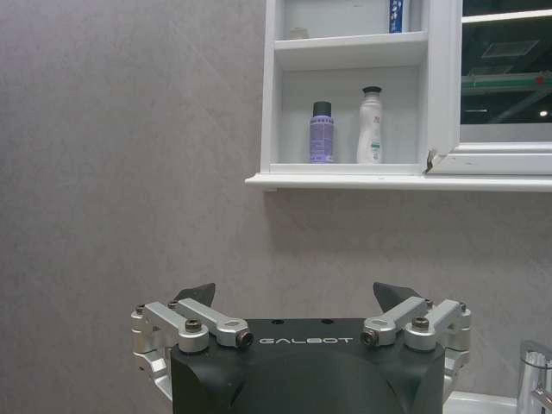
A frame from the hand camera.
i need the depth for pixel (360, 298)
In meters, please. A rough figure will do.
0.65 m.
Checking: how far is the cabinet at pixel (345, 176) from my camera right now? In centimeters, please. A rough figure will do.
56 cm.
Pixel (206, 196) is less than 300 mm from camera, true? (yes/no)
No.
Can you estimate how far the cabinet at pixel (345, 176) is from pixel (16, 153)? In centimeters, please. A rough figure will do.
82 cm.
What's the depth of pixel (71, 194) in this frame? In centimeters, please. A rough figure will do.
80 cm.
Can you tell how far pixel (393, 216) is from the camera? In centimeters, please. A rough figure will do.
64 cm.
